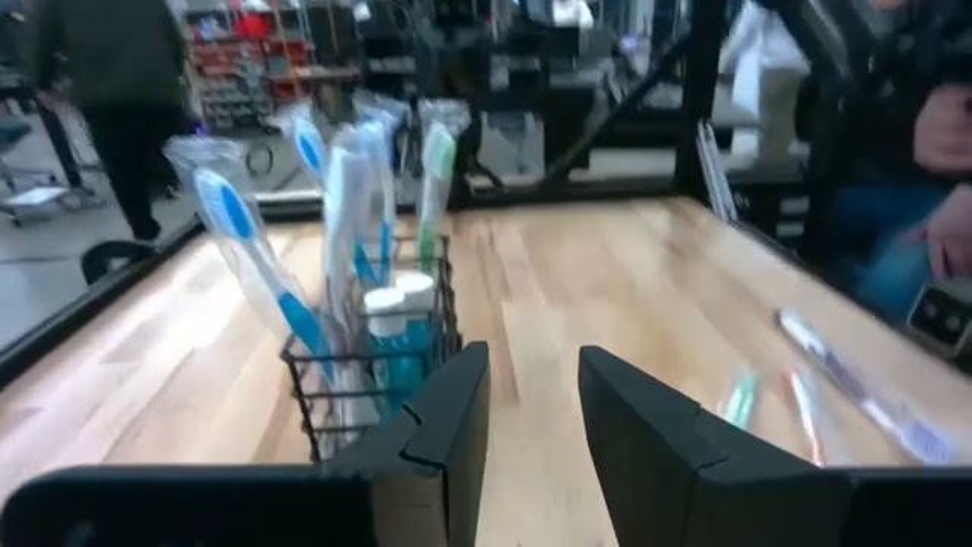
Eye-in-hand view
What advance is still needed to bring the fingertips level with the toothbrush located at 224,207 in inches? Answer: Along where the gripper points, the separation between its tips and the toothbrush located at 224,207 is 4.0 inches.
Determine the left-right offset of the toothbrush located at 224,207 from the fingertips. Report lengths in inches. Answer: With respect to the gripper tips, the lateral displacement of the toothbrush located at 224,207 is 4.7 inches to the left.
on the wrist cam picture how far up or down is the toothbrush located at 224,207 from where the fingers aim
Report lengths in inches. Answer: The TCP, moving up or down in the tool frame to center on the toothbrush located at 224,207, needs to go 0.6 inches up.
